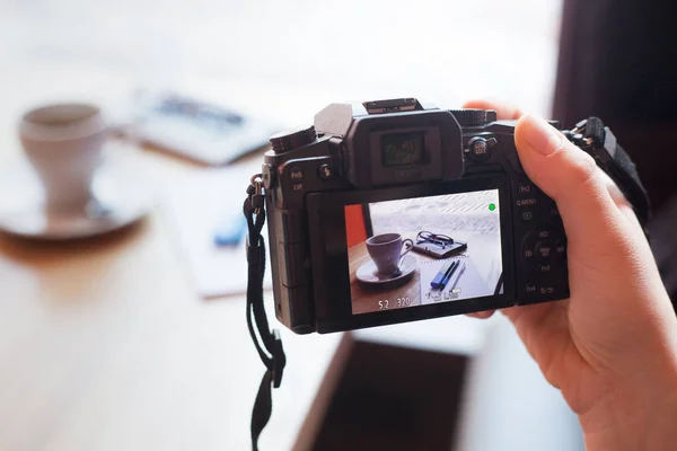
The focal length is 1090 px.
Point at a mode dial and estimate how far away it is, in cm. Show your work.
Pixel: (292, 139)
Edge pixels: (272, 146), (315, 132)
Apparent size = sqrt((315 - 272)^2 + (146 - 132)^2) = 45 px
Physical size: about 1.9 cm
Distance = focal length * physical size / apparent size = 1090 * 1.9 / 45 = 46.0 cm
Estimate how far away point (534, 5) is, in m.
0.79
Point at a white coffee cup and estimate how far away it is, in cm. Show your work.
Pixel: (64, 151)
Edge pixels: (60, 104), (70, 211)
Apparent size = sqrt((70 - 60)^2 + (211 - 104)^2) = 107 px
Physical size: about 5.9 cm
Distance = focal length * physical size / apparent size = 1090 * 5.9 / 107 = 60.1 cm
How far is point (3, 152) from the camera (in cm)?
70.8
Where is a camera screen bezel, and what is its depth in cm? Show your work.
Pixel: (339, 259)
Edge pixels: (314, 268), (510, 235)
Apparent size = sqrt((510 - 314)^2 + (268 - 235)^2) = 199 px
Physical size: about 8.5 cm
Distance = focal length * physical size / apparent size = 1090 * 8.5 / 199 = 46.6 cm
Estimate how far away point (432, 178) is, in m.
0.46
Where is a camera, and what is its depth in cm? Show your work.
Pixel: (404, 218)
Edge pixels: (266, 211), (562, 227)
Apparent size = sqrt((562 - 266)^2 + (227 - 211)^2) = 296 px
Physical size: about 12.7 cm
Distance = focal length * physical size / apparent size = 1090 * 12.7 / 296 = 46.8 cm
